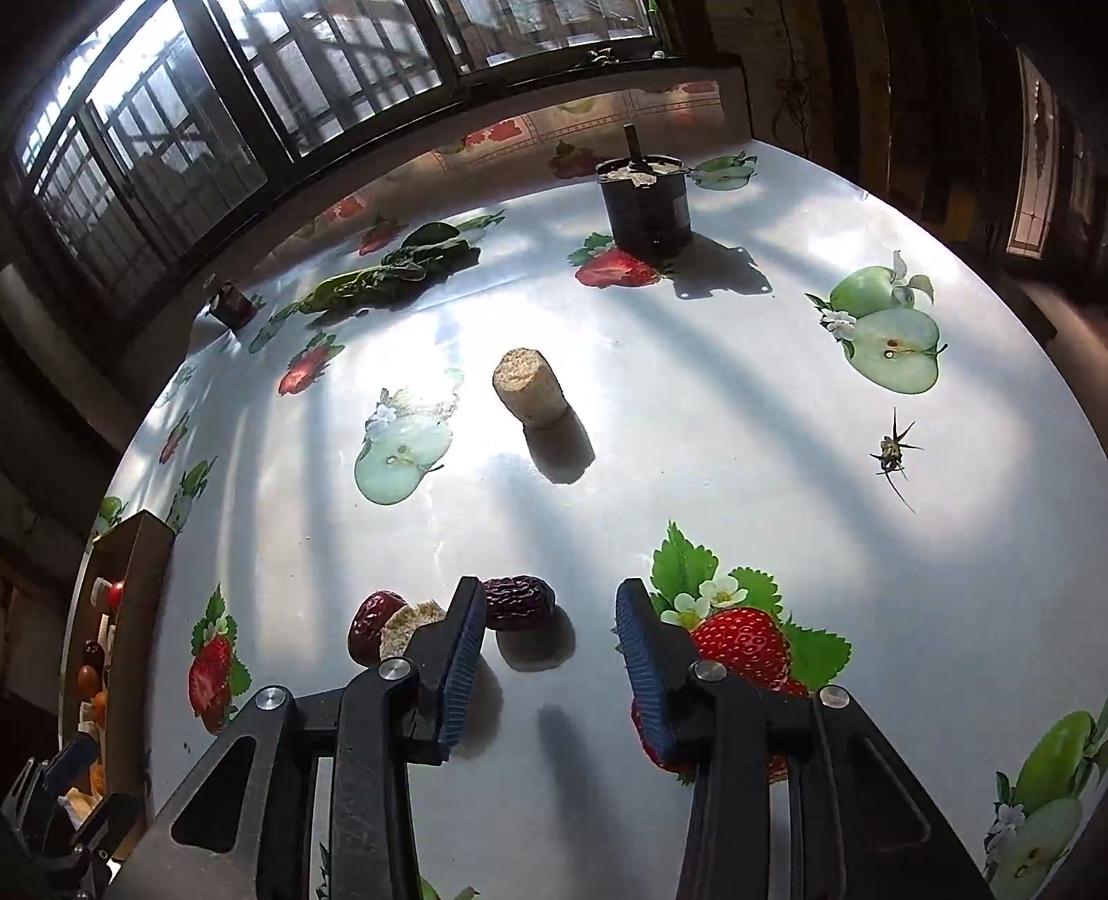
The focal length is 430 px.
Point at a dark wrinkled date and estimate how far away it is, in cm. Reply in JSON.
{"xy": [518, 603], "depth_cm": 13.6}
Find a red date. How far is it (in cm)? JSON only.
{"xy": [368, 624], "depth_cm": 14.4}
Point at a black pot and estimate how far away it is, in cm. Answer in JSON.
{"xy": [645, 201], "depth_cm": 22.3}
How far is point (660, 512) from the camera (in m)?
0.155
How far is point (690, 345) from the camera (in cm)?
19.9
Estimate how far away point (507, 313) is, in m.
0.260
